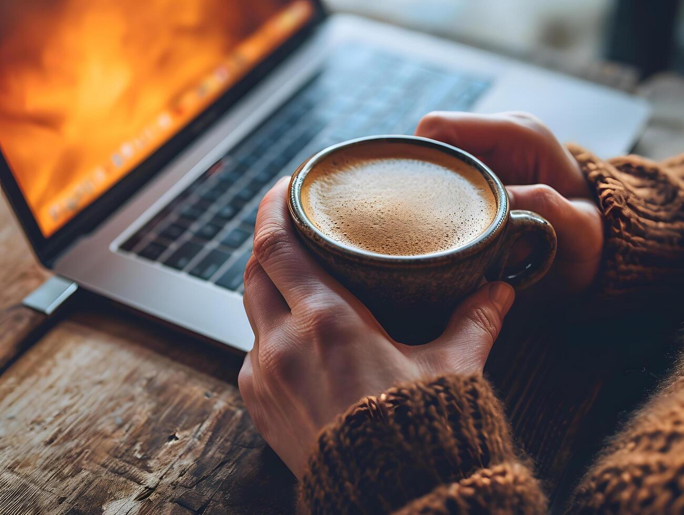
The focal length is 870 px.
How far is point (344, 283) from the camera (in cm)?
34.3
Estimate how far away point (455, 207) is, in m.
0.37
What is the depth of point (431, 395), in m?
0.32
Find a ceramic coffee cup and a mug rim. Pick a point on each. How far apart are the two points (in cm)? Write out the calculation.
Ceramic coffee cup: pixel (427, 275), depth: about 32.5 cm
Mug rim: pixel (400, 259), depth: about 32.1 cm
Gap across the image: about 1.2 cm
Depth gap = 32.5 - 32.1 = 0.4 cm
Total distance = sqrt(gap across the image^2 + depth gap^2) = sqrt(1.2^2 + 0.4^2) = 1.3 cm
